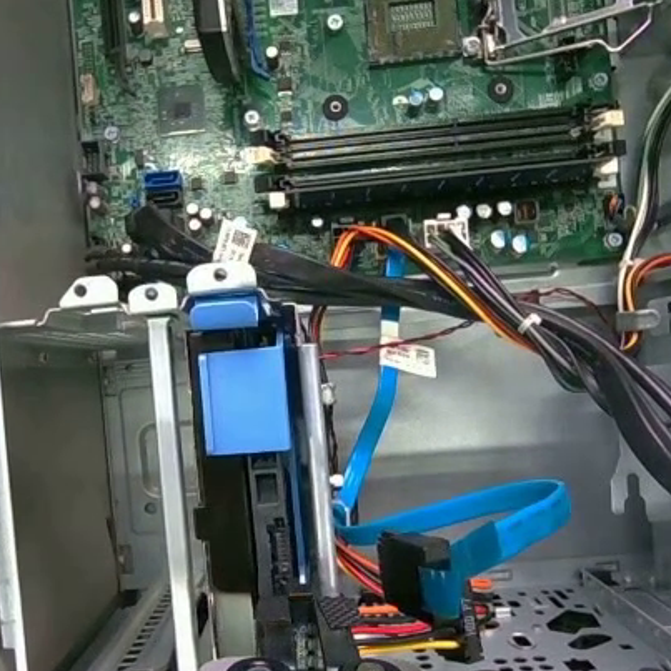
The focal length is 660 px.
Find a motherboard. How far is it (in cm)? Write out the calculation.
Pixel: (300, 104)
Edges: (80, 116), (621, 116)
Apparent span = 621 - 80 = 541 px
Physical span ~ 24.1 cm
Depth = focal length * physical span / apparent span = 660 * 24.1 / 541 = 29.4 cm
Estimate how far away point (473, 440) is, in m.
0.32
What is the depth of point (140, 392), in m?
0.33
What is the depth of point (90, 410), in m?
0.30
